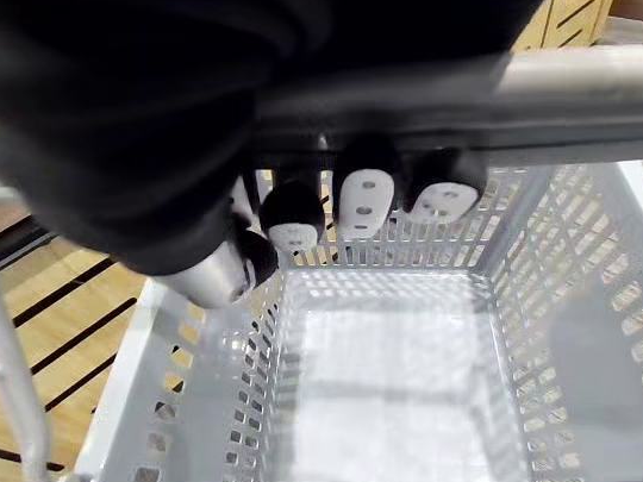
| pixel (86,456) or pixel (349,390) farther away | pixel (349,390) |
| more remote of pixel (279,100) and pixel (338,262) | pixel (338,262) |
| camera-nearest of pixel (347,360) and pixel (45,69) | pixel (45,69) |
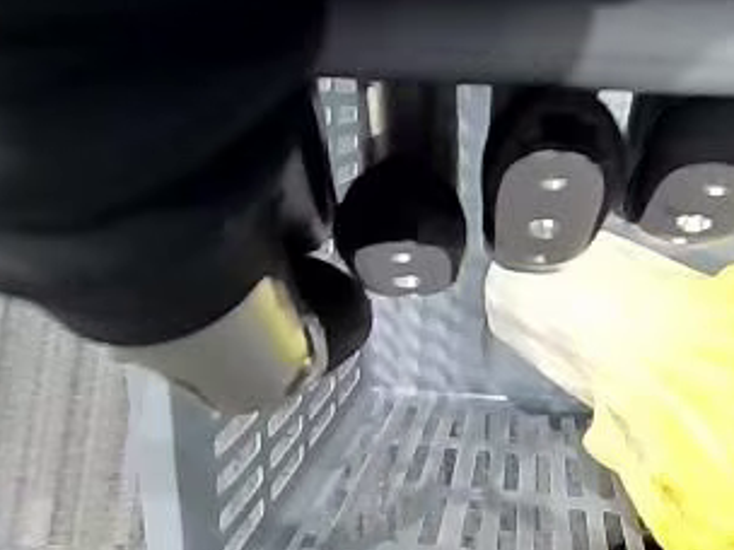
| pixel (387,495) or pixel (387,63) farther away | pixel (387,495) |
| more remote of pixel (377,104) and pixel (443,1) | pixel (377,104) |
